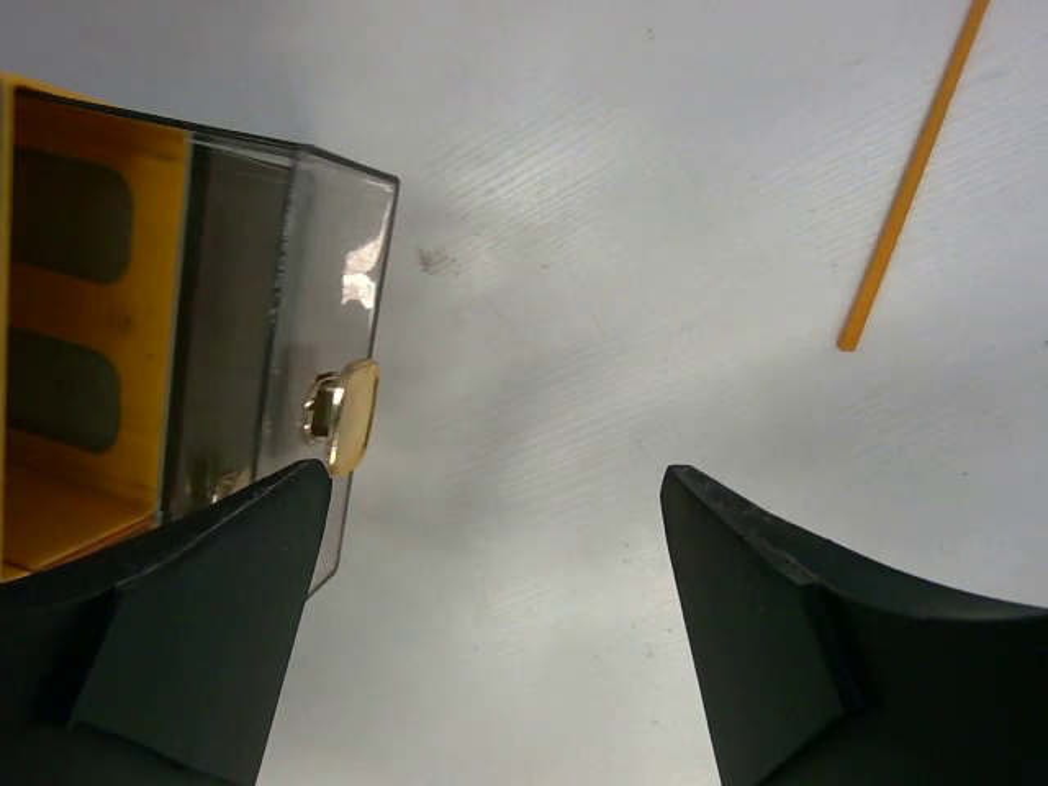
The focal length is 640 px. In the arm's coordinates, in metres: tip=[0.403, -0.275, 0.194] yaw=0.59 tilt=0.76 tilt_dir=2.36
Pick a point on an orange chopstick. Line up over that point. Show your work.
Orange chopstick: pixel (849, 336)
Going straight down, the gripper lands at: (570, 391)
Gap right in the image ≈ 0.123 m
Gap up in the image ≈ 0.028 m
Image right, in the arm's axes = (cos(yaw), sin(yaw)) = (cos(0.59), sin(0.59)) = (0.831, 0.556)
Image up, in the arm's axes = (-sin(yaw), cos(yaw)) = (-0.556, 0.831)
Move = gap right × image right + gap up × image up = 0.123 × (0.831, 0.556) + 0.028 × (-0.556, 0.831) = (0.087, 0.092) m
Goal = tip + move = (0.403, -0.275) + (0.087, 0.092) = (0.490, -0.183) m
Length of the move = √(0.087² + 0.092²) = 0.127 m
Lined up before the move (within 0.02 m)? 0.127 ≥ 0.02, so no
